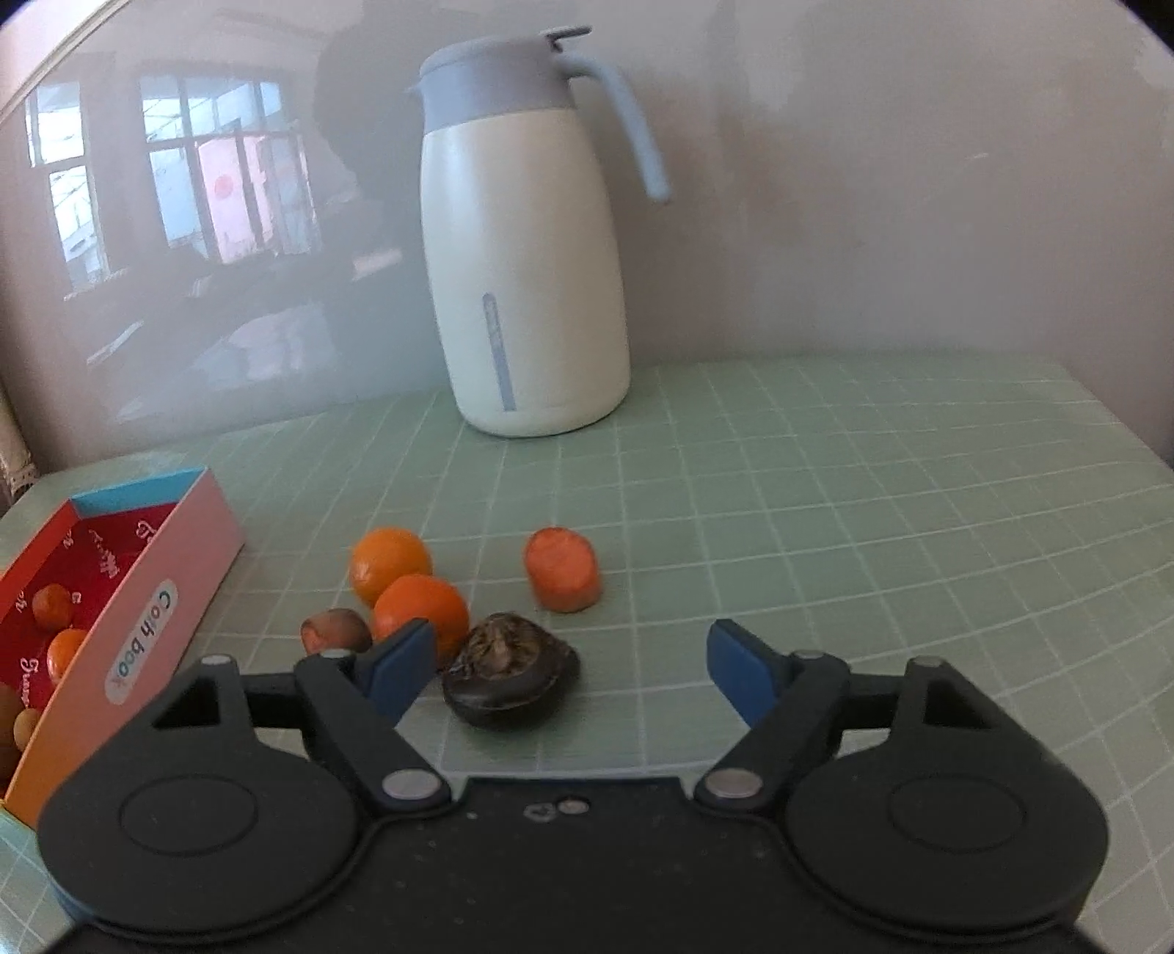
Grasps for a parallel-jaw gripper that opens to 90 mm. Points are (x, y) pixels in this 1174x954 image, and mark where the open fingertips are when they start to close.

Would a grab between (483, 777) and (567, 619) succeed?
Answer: Yes

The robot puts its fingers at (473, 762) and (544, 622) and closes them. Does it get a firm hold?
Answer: Yes

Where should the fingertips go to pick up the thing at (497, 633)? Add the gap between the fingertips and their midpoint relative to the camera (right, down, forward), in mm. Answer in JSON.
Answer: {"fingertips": [[422, 719], [608, 653]], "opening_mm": 73, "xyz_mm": [-22, 68, 189]}

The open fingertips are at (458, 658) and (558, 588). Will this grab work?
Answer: No

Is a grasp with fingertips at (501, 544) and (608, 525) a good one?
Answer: No

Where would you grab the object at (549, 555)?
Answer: [[506, 594], [624, 571]]

